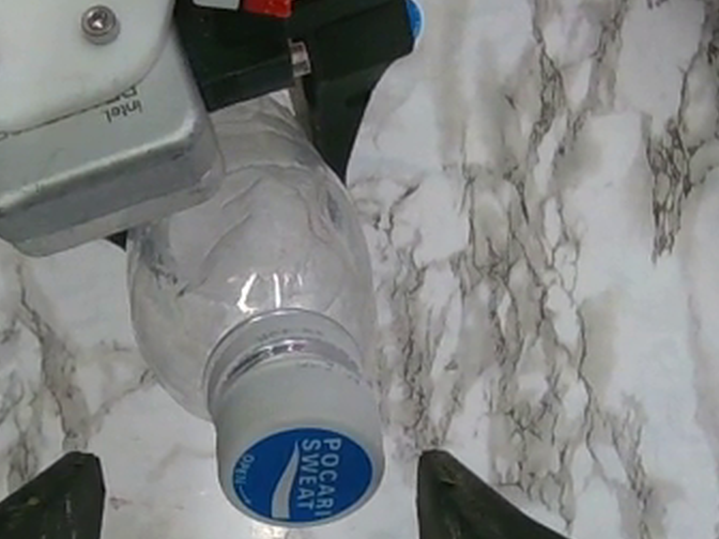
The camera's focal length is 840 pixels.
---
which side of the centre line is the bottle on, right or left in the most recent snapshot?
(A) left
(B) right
A
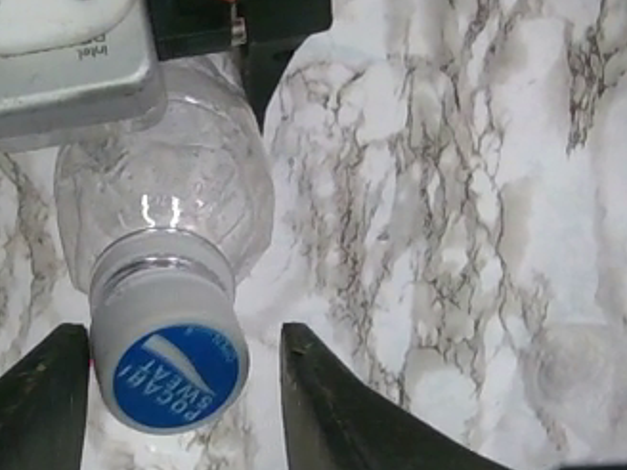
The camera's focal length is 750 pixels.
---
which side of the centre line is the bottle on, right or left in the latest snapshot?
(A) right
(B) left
B
